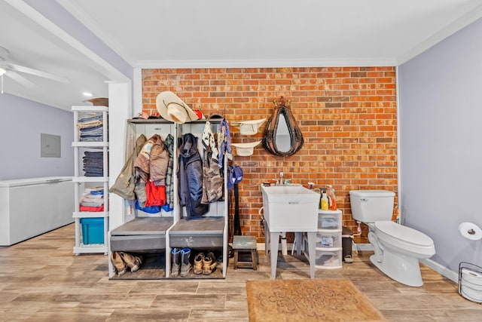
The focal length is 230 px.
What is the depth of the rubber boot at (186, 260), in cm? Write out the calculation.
Edge pixels: (186, 248), (186, 276)
True size ≈ 29.2 cm
Size in pixels = 276 − 248 = 28 px
Depth = focal length × true size / size in pixels = 230 × 29.2 / 28 = 239.9 cm
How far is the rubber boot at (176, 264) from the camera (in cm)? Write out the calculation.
Edge pixels: (175, 247), (175, 277)
True size ≈ 30.1 cm
Size in pixels = 277 − 247 = 30 px
Depth = focal length × true size / size in pixels = 230 × 30.1 / 30 = 230.8 cm
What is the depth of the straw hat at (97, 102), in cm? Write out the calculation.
Edge pixels: (85, 101), (108, 102)
True size ≈ 30.9 cm
Size in pixels = √((108 − 85)² + (102 − 101)²) = 23 px
Depth = focal length × true size / size in pixels = 230 × 30.9 / 23 = 309.0 cm
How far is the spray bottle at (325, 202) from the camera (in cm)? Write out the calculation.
Edge pixels: (324, 192), (324, 210)
True size ≈ 19.9 cm
Size in pixels = 210 − 192 = 18 px
Depth = focal length × true size / size in pixels = 230 × 19.9 / 18 = 254.3 cm
